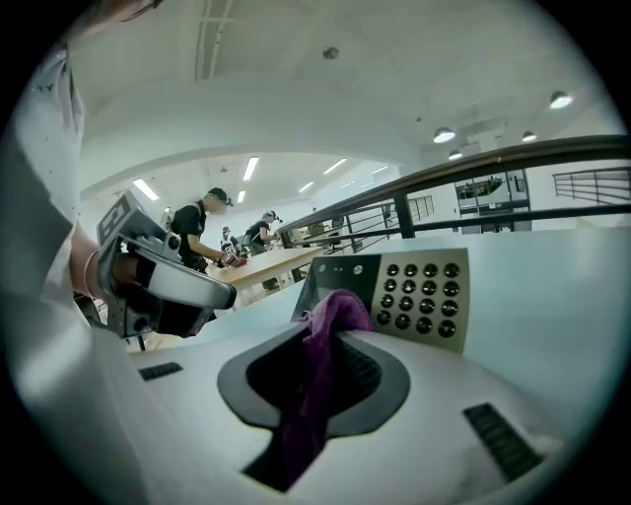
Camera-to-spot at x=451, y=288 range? Around 7.1 cm.
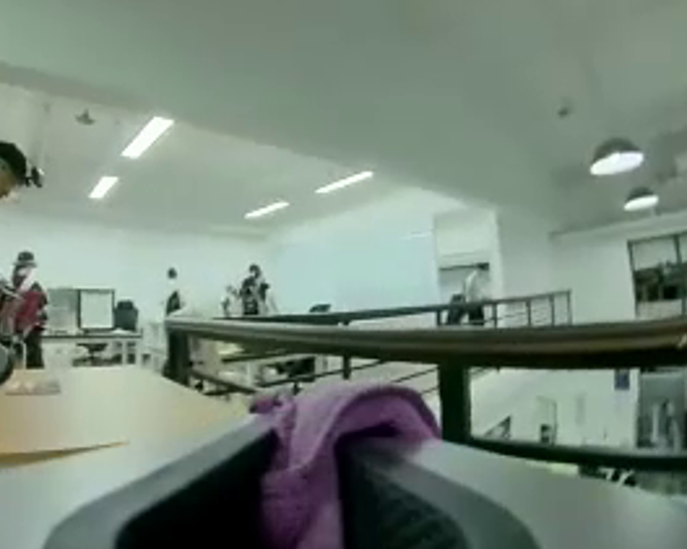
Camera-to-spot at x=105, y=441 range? Around 85.5 cm.
